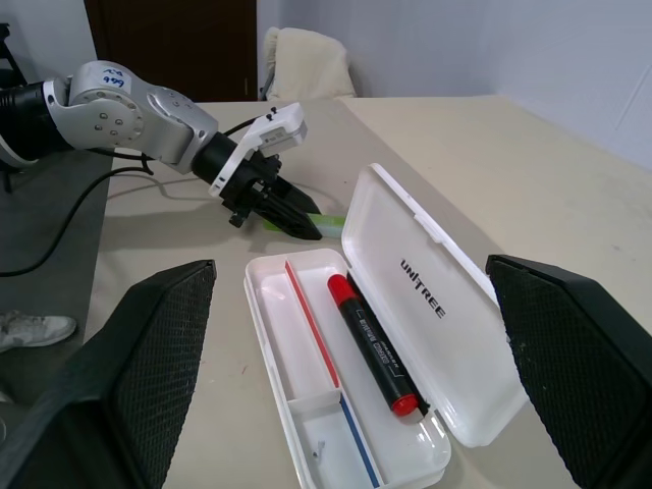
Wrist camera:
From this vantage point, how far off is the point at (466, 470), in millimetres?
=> 243 mm
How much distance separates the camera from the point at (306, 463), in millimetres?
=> 222 mm
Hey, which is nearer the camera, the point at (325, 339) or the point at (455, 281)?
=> The point at (455, 281)
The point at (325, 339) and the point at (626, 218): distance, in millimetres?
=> 469 mm
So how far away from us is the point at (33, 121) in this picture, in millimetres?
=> 309 mm
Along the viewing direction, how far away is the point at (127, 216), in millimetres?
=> 407 mm
